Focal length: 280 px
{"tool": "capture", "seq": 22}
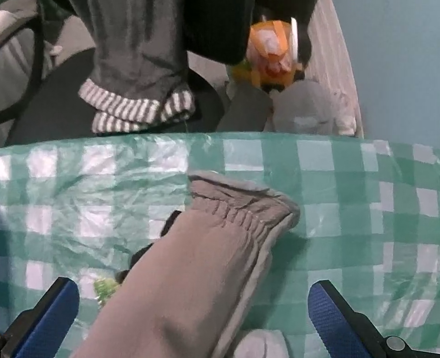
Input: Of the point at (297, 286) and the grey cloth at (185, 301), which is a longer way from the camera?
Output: The more distant is the point at (297, 286).
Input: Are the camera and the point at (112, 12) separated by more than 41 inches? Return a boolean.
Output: false
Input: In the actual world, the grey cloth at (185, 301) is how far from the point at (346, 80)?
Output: My estimate is 27.7 inches.
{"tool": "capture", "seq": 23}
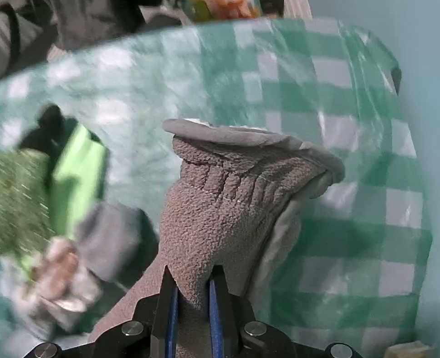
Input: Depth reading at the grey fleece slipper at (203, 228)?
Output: The camera is 4.7 inches from the grey fleece slipper at (203, 228).
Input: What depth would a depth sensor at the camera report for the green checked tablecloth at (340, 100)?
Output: About 8.8 inches from the camera.
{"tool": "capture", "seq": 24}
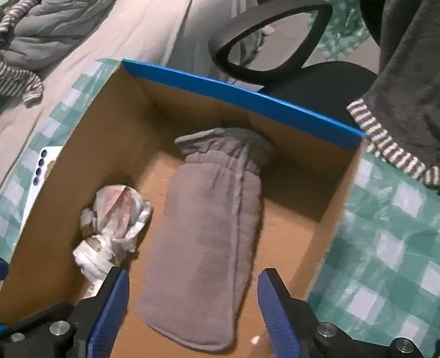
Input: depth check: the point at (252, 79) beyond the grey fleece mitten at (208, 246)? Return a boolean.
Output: true
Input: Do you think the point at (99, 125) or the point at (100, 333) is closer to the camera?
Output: The point at (100, 333) is closer.
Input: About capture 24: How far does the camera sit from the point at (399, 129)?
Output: Close to 19.1 inches.
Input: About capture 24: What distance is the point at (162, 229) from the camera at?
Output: 9.9 inches, roughly.
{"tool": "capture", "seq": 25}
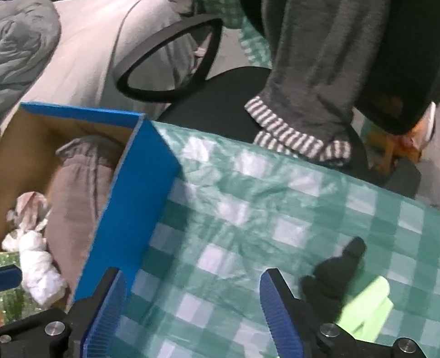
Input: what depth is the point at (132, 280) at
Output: 11.6 inches, roughly.
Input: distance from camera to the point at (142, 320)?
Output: I'd say 11.1 inches.
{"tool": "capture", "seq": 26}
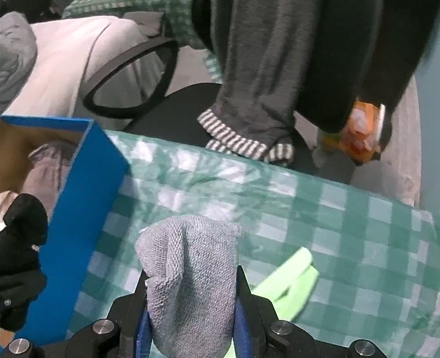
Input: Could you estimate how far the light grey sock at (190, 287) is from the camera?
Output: That's 3.6 inches.
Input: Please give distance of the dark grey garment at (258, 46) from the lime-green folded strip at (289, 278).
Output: Estimated: 18.4 inches.
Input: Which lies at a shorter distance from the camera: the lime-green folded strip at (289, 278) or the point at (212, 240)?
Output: That's the point at (212, 240).
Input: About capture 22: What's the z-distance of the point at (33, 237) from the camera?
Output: About 9.4 inches.
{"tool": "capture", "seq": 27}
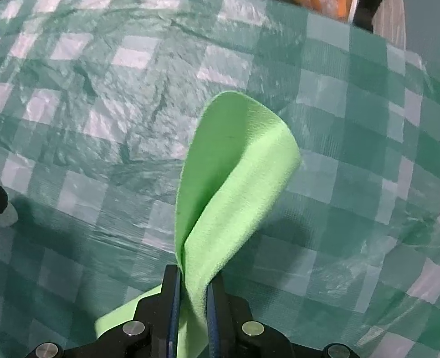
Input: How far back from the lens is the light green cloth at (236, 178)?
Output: The depth is 4.3 inches.
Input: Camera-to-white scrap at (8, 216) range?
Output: It's 6.4 inches away.
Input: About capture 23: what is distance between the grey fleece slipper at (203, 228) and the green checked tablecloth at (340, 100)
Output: The distance is about 7.0 inches.
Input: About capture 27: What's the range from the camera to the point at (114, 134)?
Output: 7.2 inches, roughly.
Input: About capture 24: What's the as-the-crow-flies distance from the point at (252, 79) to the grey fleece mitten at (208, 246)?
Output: Estimated: 17.5 inches.
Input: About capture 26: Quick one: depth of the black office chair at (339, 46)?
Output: It's roughly 16.3 inches from the lens.
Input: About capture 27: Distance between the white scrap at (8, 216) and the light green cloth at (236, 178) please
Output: About 6.7 inches, straight-line.
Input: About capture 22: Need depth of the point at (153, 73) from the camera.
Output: 19.6 inches or so.
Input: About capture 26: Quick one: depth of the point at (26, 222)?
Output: 5.8 inches, roughly.
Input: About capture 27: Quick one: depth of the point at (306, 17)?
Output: Roughly 7.7 inches.
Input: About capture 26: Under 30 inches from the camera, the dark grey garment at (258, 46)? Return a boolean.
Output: true
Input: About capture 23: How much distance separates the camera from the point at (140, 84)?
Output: That's 9.8 inches.
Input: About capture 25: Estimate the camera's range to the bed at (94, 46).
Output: 35.5 inches, roughly.
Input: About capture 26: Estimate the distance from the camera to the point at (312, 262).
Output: Its depth is about 12.4 inches.
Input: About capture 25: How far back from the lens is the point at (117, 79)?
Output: The depth is 21.7 inches.
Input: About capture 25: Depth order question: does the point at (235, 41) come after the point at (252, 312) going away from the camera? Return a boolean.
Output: true
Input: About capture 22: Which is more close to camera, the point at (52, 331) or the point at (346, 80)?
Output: I'd say the point at (52, 331).
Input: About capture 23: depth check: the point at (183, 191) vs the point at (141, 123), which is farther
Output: The point at (141, 123) is further.
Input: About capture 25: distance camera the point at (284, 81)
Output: Roughly 23.6 inches.
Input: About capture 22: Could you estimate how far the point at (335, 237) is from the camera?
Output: Looks like 9.5 inches.
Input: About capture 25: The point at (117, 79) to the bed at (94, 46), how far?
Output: 20.3 inches or so.
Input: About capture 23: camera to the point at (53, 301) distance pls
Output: That's 7.4 inches.
